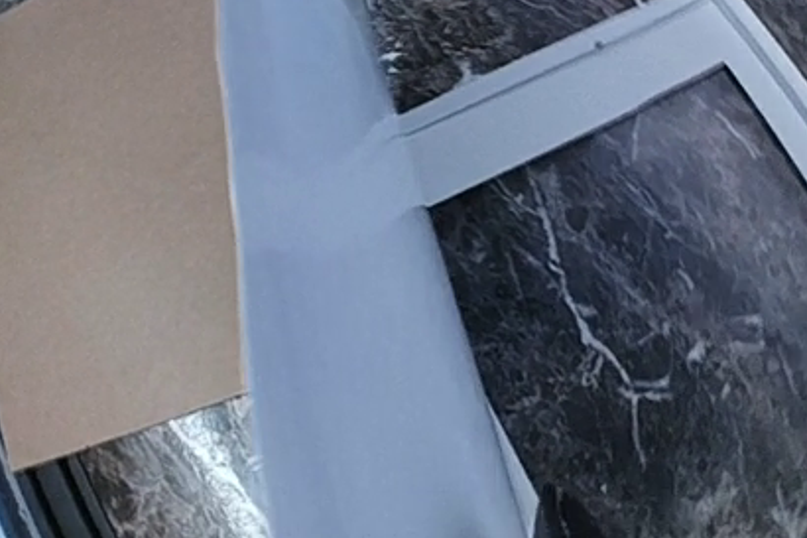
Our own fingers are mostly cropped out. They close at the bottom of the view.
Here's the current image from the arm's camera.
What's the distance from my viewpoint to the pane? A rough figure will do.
39 centimetres.
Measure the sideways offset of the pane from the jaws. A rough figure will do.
Right by 15 centimetres.
